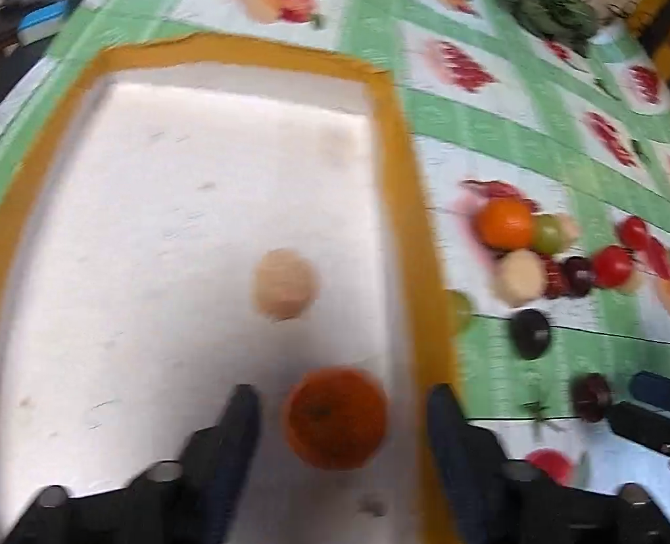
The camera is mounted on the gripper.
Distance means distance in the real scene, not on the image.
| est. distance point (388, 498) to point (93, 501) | 0.126 meters. |
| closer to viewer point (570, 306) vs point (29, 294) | Point (29, 294). |
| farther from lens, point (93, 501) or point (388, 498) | Point (388, 498). |
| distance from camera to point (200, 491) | 0.069 meters. |
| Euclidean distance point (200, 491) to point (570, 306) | 0.250 meters. |
